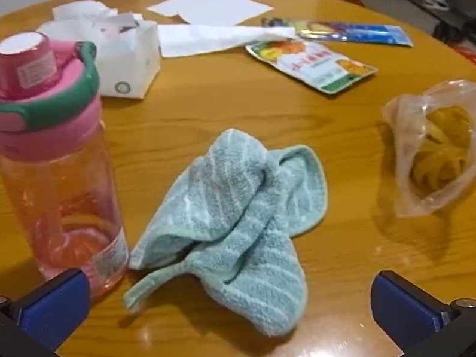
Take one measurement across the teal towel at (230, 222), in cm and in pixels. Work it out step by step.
Physical size: about 11.8 cm
Endpoints: (214, 299), (249, 135)
Size in pixels = sqrt((249 - 214)^2 + (299 - 135)^2) = 168 px
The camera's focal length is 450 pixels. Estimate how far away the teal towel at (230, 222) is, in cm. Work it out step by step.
Depth = focal length * physical size / size in pixels = 450 * 11.8 / 168 = 31.6 cm
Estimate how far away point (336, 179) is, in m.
0.410
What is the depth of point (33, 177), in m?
0.230
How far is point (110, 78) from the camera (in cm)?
47.7
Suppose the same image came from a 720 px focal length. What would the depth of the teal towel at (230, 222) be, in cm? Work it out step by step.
Depth = focal length * physical size / size in pixels = 720 * 11.8 / 168 = 50.6 cm
